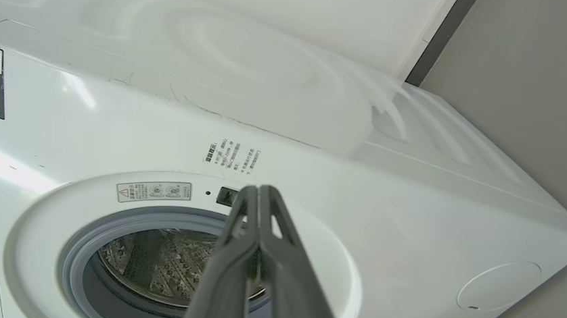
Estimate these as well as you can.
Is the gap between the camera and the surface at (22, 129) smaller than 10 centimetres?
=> no
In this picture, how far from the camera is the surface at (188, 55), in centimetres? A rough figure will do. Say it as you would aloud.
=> thirty-nine centimetres
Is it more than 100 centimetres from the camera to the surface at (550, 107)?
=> no
